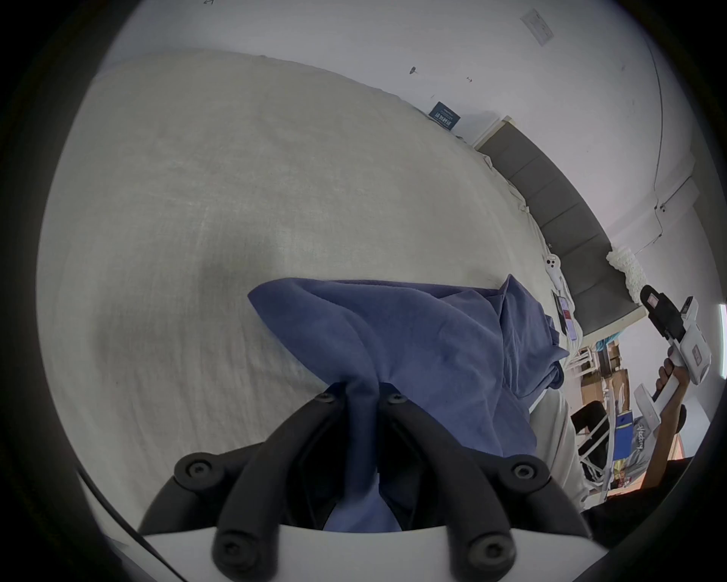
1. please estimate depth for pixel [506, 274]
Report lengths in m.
0.332 m, roughly.
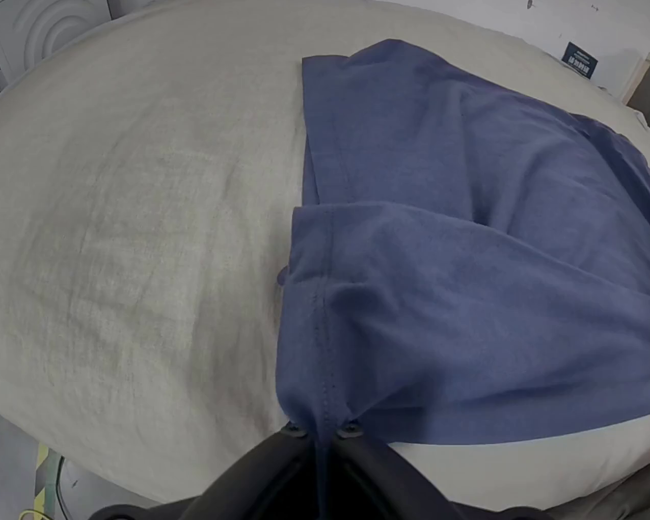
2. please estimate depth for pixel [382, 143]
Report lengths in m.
0.194 m, roughly.
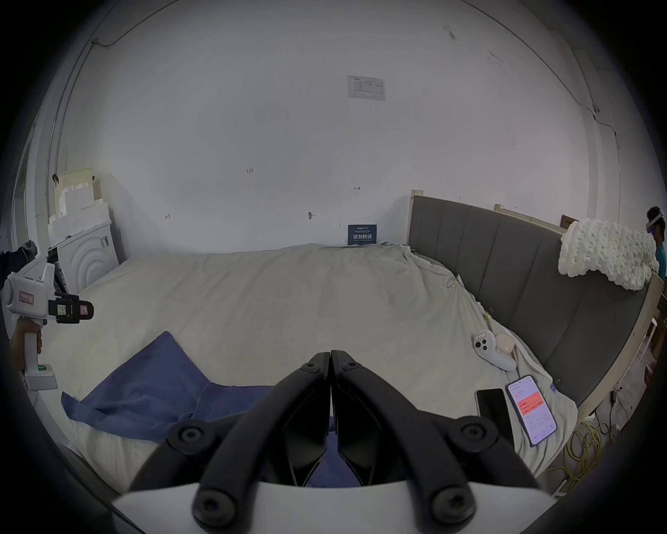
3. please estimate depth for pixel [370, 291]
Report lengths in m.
0.641 m, roughly.
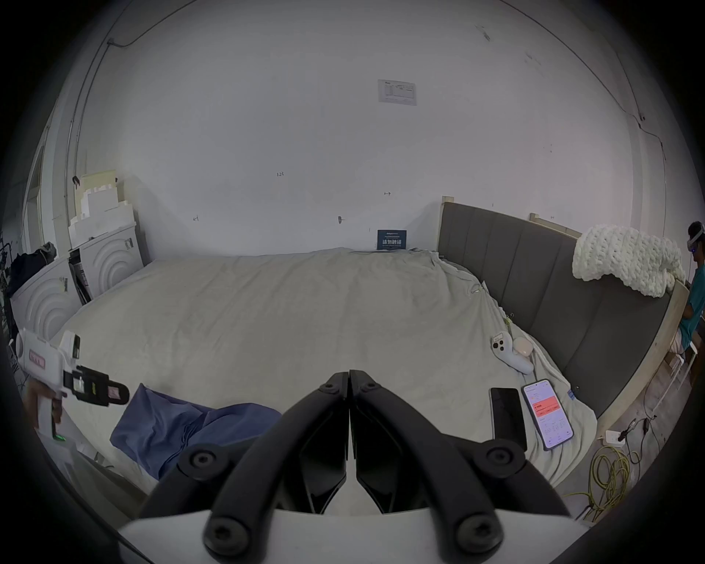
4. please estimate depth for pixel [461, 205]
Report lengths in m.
0.870 m, roughly.
